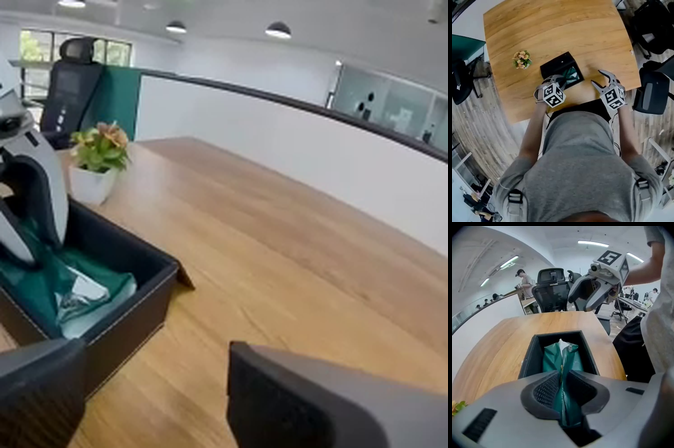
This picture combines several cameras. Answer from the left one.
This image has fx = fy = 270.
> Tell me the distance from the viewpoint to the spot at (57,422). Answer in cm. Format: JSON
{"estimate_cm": 7.0}
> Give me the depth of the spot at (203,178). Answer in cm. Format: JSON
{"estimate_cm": 71.9}
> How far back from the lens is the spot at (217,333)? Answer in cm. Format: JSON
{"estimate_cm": 30.3}
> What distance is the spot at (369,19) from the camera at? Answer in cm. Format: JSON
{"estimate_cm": 432.3}
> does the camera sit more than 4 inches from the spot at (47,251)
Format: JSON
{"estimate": true}
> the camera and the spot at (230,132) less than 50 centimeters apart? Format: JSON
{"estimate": false}
